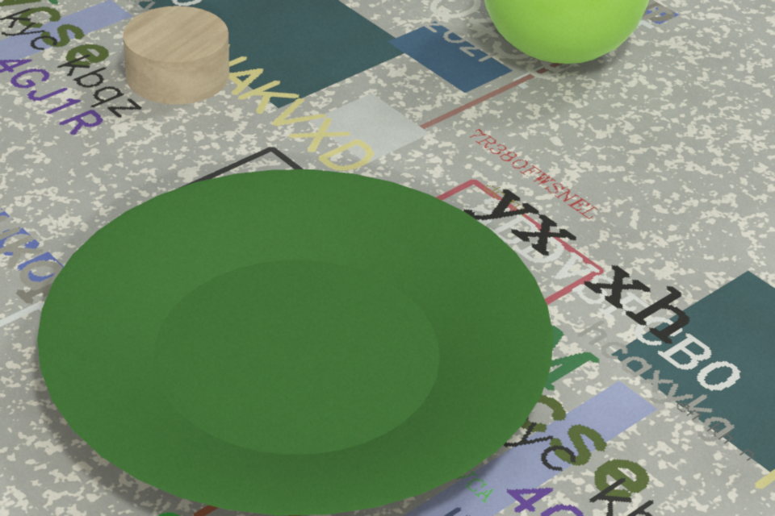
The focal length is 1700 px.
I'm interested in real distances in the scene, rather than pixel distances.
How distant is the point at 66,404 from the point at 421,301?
13.2 cm

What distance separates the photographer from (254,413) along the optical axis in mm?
550

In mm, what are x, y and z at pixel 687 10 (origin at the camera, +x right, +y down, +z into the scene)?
(134, -111, 762)

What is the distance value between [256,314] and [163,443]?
7.4cm

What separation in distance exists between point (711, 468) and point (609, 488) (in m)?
0.04

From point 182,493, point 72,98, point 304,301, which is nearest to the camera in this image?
point 182,493

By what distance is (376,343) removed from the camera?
0.58 metres

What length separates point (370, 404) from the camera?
1.823ft

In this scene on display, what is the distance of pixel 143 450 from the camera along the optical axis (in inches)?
20.55

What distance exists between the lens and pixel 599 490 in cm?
53.6

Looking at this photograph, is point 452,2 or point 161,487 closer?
point 161,487

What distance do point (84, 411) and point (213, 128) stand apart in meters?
0.18

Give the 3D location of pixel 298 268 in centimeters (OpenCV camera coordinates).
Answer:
(-3.2, 0.4, 60.7)

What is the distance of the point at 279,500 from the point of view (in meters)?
0.51

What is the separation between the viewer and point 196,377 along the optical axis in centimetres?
56.2

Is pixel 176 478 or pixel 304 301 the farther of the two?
pixel 304 301

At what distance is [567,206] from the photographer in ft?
2.12
